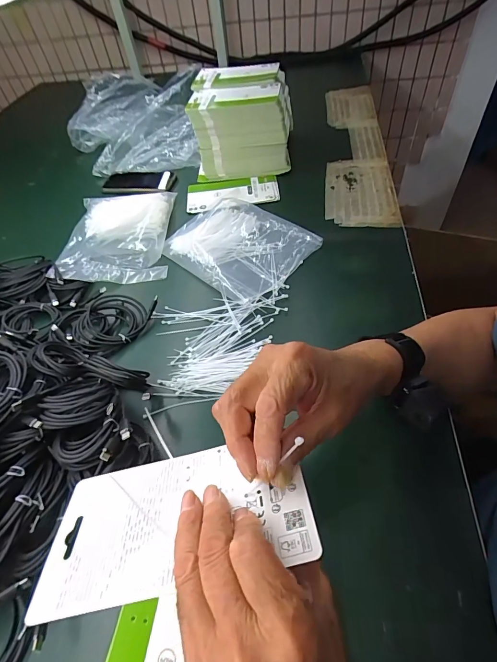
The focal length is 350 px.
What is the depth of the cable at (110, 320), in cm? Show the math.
Edges: (77, 309), (155, 309)
True size ≈ 11.6 cm
Size in pixels = 155 - 77 = 78 px
Depth = focal length * true size / size in pixels = 350 * 11.6 / 78 = 52.1 cm
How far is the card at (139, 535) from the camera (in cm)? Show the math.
Edges: (27, 612), (321, 542)
True size ≈ 21.0 cm
Size in pixels = sqrt((321 - 27)^2 + (612 - 542)^2) = 302 px
Depth = focal length * true size / size in pixels = 350 * 21.0 / 302 = 24.3 cm
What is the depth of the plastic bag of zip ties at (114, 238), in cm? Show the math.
Edges: (55, 265), (167, 266)
True size ≈ 21.2 cm
Size in pixels = sqrt((167 - 55)^2 + (266 - 265)^2) = 112 px
Depth = focal length * true size / size in pixels = 350 * 21.2 / 112 = 66.2 cm
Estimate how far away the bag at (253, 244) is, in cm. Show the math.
Edges: (193, 217), (286, 280)
True size ≈ 19.7 cm
Size in pixels = sqrt((286 - 193)^2 + (280 - 217)^2) = 112 px
Depth = focal length * true size / size in pixels = 350 * 19.7 / 112 = 61.6 cm
